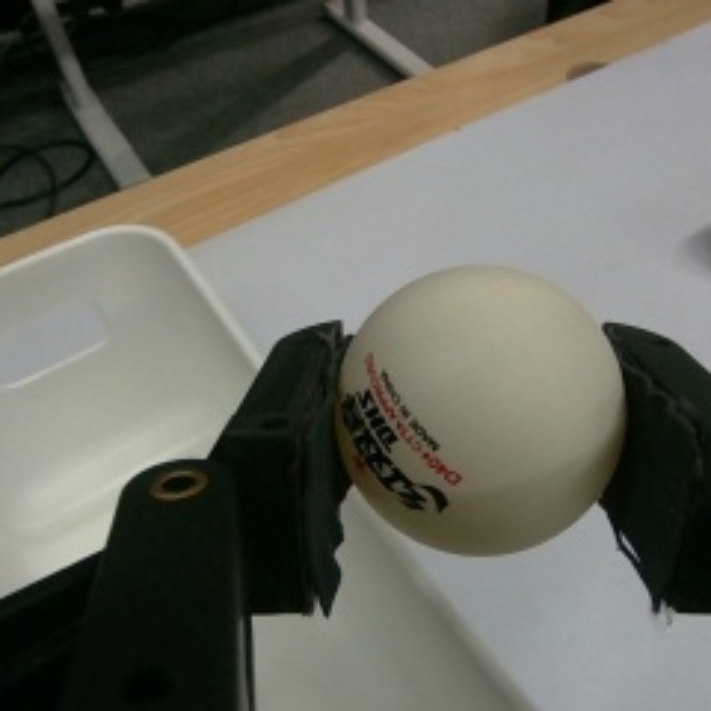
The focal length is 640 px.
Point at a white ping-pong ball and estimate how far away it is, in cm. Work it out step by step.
Pixel: (478, 377)
Edges: (339, 410), (623, 410)
Span in pixels = 623 - 339 = 284 px
Real span ≈ 4.0 cm
Distance = focal length * real span / span in pixels = 640 * 4.0 / 284 = 9.0 cm
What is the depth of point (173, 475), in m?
0.07
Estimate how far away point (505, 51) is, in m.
0.51
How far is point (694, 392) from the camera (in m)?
0.08
